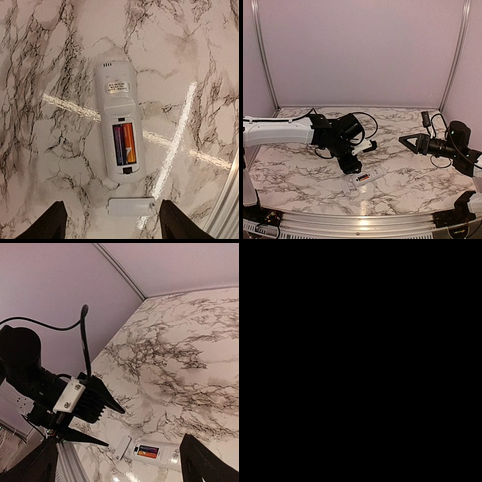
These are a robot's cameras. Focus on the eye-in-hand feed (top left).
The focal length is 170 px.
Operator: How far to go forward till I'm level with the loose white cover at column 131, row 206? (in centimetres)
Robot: ~7.2 cm
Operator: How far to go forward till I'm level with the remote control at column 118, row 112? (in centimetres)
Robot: ~10.5 cm
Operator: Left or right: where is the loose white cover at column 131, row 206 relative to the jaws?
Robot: right
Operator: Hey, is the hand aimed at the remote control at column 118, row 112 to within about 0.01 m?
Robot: no
